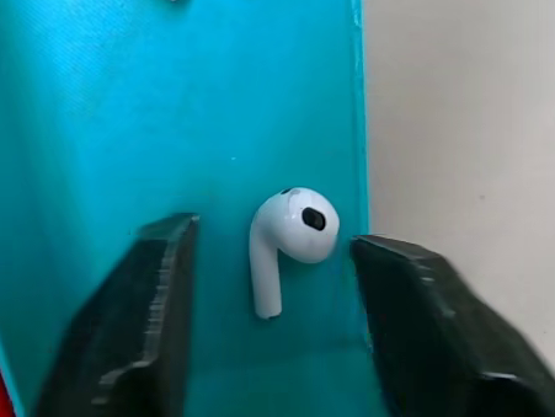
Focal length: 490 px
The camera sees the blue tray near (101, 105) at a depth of 4 inches.
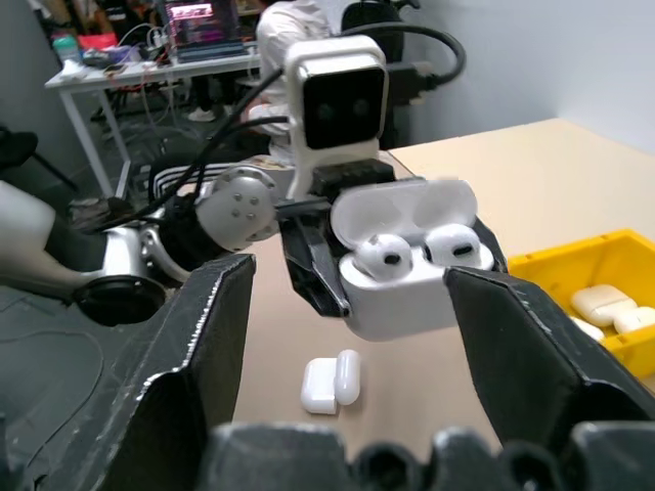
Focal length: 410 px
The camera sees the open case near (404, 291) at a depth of 5 inches.
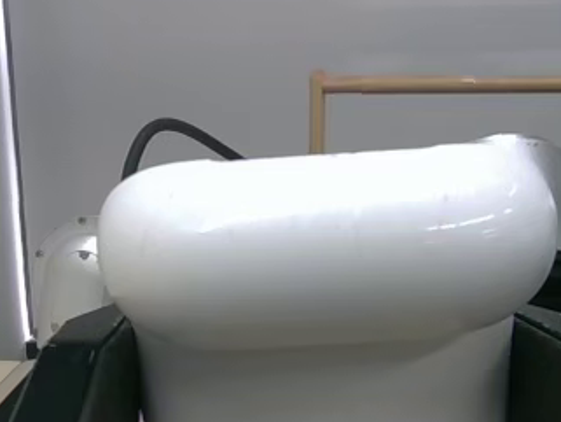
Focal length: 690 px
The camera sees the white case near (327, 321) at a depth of 3 inches.
